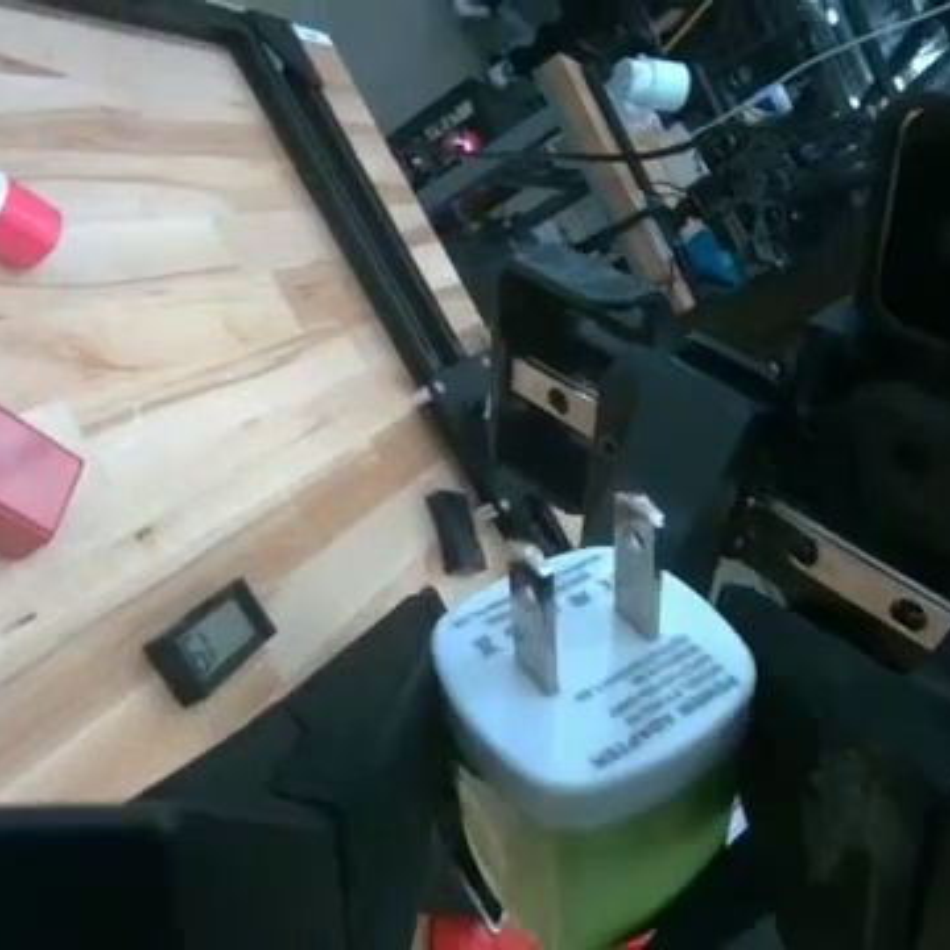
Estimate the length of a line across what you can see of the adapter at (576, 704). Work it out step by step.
Physical span ≈ 3.8 cm
Edges: (498, 584), (690, 878)
Span in the image = √((690 - 498)² + (878 - 584)²) = 351 px
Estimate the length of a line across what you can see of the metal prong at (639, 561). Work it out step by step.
Physical span ≈ 1.5 cm
Edges: (639, 494), (639, 632)
Span in the image = 632 - 494 = 138 px
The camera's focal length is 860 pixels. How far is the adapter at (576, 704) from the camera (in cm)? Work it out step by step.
Distance from the camera = focal length × physical span / span in the image = 860 × 3.8 / 351 = 9.3 cm
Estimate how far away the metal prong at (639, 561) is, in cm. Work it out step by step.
Distance from the camera = focal length × physical span / span in the image = 860 × 1.5 / 138 = 9.3 cm
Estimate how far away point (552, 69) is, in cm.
177.2
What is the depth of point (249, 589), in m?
0.458
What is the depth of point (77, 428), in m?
0.404
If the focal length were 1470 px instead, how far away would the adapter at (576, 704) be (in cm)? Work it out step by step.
Distance from the camera = focal length × physical span / span in the image = 1470 × 3.8 / 351 = 15.9 cm
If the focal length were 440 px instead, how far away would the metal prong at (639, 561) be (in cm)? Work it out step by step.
Distance from the camera = focal length × physical span / span in the image = 440 × 1.5 / 138 = 4.8 cm
